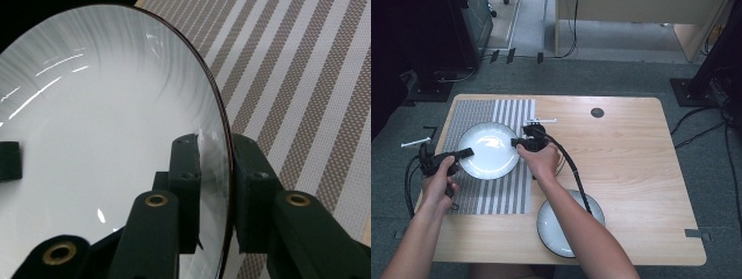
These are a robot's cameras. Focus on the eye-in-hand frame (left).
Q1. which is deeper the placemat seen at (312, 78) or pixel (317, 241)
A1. the placemat seen at (312, 78)

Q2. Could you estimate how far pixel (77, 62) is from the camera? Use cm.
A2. ~15.3 centimetres

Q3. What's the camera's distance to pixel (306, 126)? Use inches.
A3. ~6.6 inches

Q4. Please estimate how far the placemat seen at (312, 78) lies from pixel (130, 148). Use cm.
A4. ~13.0 centimetres

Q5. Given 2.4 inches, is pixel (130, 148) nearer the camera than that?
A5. no

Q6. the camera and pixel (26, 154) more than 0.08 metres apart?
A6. yes

